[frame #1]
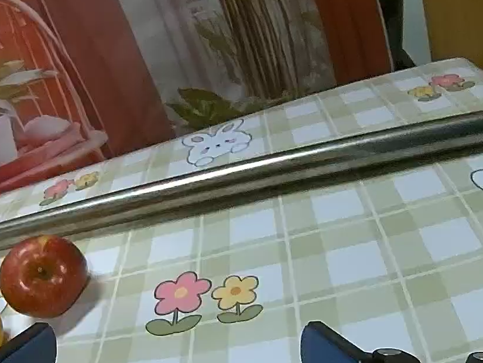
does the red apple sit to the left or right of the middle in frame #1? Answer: Left
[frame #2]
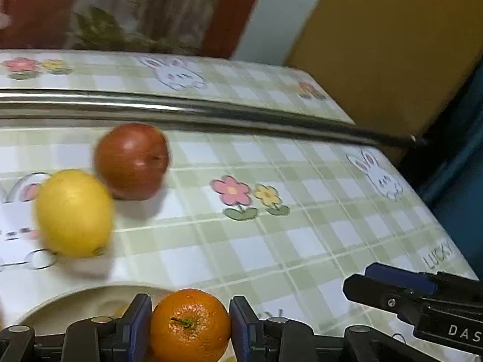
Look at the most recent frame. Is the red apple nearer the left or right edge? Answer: Left
